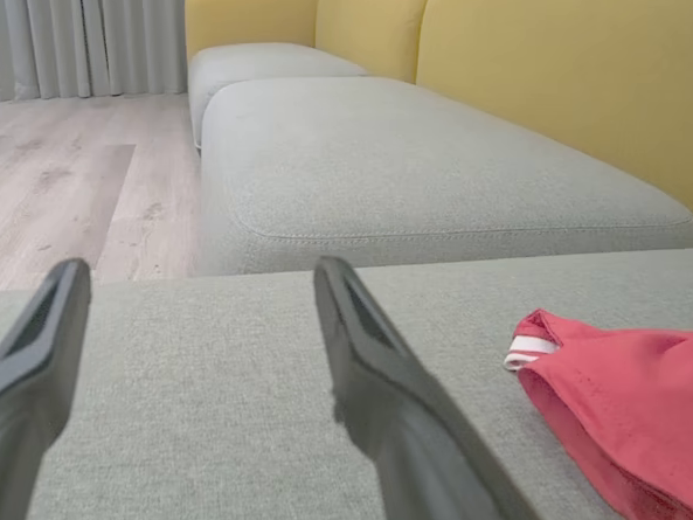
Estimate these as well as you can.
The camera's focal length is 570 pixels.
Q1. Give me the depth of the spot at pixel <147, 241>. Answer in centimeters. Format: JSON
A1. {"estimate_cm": 135.3}

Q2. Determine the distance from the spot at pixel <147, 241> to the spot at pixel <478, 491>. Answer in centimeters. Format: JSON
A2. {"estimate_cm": 138.1}

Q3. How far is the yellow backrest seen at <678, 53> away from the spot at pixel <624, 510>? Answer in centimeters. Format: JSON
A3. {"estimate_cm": 76.6}

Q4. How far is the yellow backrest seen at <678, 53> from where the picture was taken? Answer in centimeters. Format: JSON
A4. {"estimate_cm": 83.9}

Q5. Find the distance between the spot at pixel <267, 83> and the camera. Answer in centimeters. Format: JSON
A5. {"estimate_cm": 137.0}

